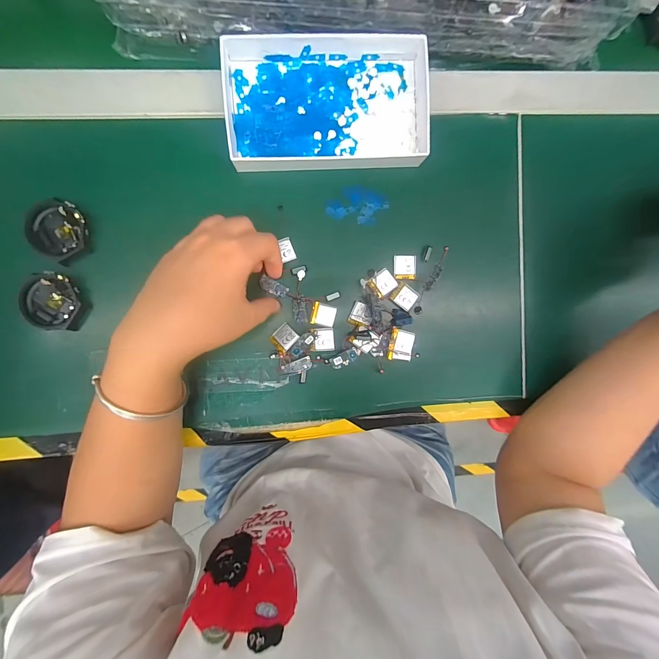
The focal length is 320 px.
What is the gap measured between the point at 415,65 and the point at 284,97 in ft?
0.409

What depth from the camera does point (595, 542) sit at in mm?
232

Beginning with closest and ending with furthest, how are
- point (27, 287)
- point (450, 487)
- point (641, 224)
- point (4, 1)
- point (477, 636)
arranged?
1. point (477, 636)
2. point (27, 287)
3. point (641, 224)
4. point (450, 487)
5. point (4, 1)

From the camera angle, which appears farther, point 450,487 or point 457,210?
point 450,487

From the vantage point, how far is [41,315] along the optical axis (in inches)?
11.23

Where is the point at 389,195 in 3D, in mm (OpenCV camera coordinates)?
(58, -130, 307)

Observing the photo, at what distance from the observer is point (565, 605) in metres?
0.207

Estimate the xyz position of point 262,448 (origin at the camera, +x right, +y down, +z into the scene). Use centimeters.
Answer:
(-9.7, 17.1, 45.5)

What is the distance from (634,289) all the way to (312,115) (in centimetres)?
39.3

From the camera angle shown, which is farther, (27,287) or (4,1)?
(4,1)

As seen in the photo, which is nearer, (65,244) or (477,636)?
(477,636)

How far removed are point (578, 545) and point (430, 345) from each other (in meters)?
0.183

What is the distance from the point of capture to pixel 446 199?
0.310 metres

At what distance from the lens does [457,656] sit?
0.621ft

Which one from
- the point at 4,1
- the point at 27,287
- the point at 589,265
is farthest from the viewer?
the point at 4,1

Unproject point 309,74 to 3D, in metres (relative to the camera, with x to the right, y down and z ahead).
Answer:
(-0.018, -0.232, 0.289)

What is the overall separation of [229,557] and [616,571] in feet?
0.878

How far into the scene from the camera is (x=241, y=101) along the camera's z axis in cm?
28.7

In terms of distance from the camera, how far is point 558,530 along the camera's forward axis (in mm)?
245

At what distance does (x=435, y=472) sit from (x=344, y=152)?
1.374 ft

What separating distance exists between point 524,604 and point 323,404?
0.202 meters

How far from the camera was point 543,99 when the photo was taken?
1.037 feet

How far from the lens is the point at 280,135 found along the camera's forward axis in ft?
0.954
